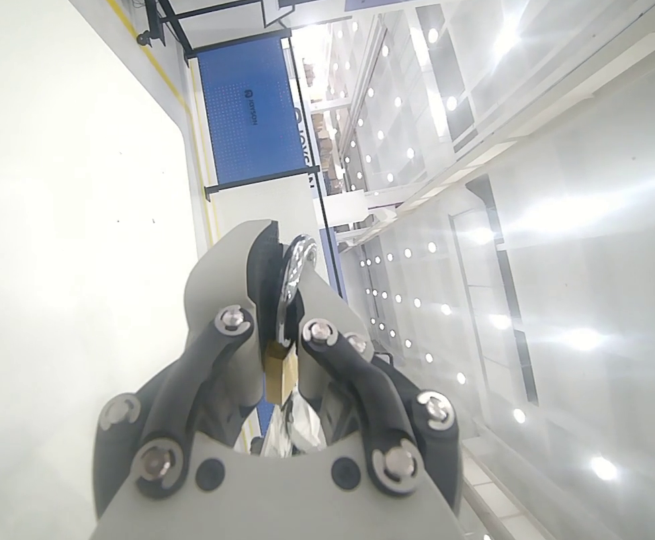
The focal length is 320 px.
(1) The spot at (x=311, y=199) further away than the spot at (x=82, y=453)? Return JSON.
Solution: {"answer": true}
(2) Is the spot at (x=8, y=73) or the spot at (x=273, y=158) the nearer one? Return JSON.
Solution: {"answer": "spot at (x=8, y=73)"}
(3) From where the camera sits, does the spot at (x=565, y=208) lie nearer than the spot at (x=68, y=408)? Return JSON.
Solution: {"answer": false}
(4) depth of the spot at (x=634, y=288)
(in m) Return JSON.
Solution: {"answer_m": 2.82}
